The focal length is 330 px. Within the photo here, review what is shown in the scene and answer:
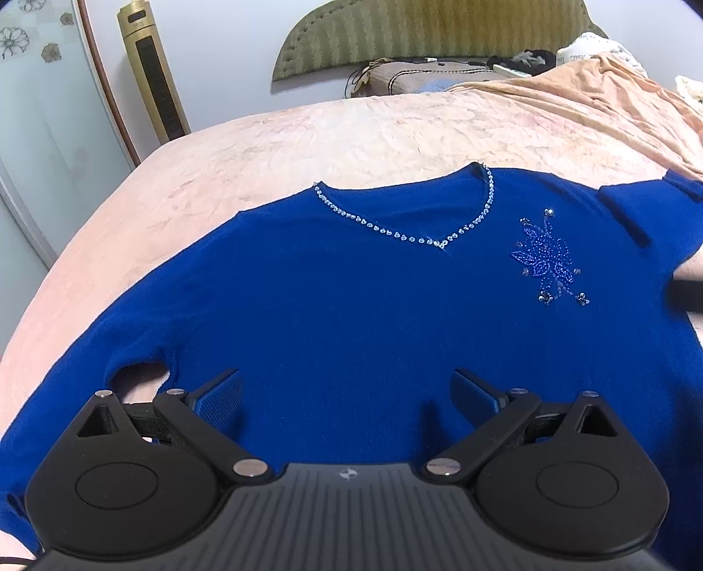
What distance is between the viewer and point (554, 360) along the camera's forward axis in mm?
175

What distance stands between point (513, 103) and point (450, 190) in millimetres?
408

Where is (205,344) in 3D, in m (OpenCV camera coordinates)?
(-0.106, 0.038, 0.226)

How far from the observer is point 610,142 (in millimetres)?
380

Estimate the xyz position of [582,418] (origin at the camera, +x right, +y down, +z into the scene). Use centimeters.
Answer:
(6.8, 3.7, 7.3)

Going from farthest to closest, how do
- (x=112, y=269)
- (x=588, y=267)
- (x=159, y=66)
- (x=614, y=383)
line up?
(x=159, y=66) → (x=112, y=269) → (x=588, y=267) → (x=614, y=383)

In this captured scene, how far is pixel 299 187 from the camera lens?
0.365 meters

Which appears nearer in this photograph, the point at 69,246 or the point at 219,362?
the point at 219,362

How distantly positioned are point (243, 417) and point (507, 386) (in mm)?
159

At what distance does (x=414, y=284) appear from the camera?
0.240 metres

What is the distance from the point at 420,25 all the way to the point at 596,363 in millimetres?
1531

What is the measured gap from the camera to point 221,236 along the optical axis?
12.56 inches

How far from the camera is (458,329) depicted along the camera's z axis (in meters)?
0.207

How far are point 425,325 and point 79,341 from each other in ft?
1.063

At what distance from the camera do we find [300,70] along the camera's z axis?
1.152 m

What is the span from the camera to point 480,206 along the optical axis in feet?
0.968

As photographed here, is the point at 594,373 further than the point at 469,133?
No

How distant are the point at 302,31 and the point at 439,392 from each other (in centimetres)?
144.3

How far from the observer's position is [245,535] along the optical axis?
41 millimetres

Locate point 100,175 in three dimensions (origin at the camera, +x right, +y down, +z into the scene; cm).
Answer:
(-99.0, -46.8, 97.1)

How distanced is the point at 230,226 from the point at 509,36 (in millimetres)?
1717

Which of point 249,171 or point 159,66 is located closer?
point 249,171

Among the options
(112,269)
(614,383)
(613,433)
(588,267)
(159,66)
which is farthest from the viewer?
(159,66)
